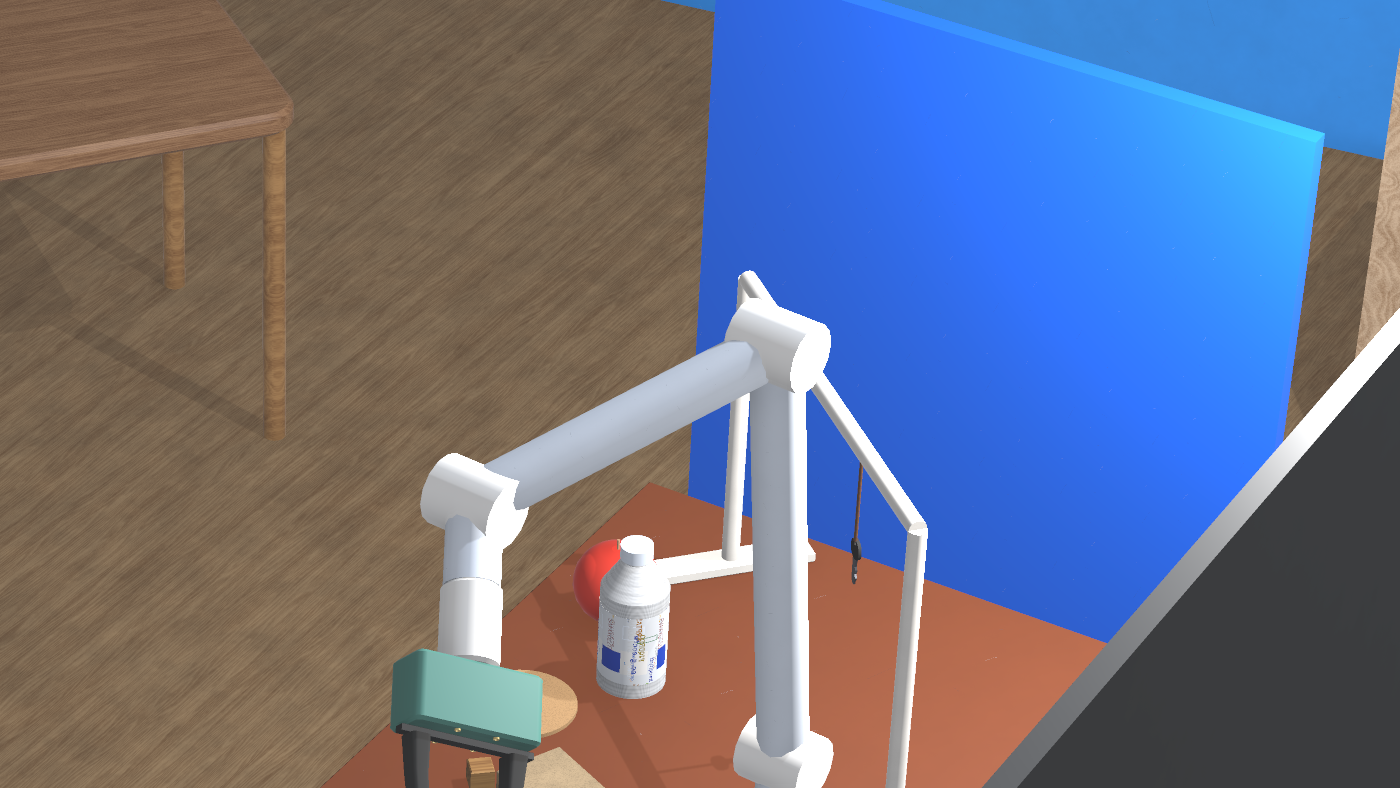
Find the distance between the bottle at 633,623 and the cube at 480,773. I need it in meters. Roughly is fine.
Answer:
Roughly 0.2 m.
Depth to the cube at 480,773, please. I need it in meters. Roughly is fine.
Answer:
Roughly 4.1 m.
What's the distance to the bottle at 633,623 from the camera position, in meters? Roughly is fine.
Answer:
Roughly 4.2 m.
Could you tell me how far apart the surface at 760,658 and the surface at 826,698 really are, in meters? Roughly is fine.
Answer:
Roughly 0.4 m.
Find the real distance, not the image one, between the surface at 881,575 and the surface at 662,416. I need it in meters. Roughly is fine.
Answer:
Roughly 0.8 m.
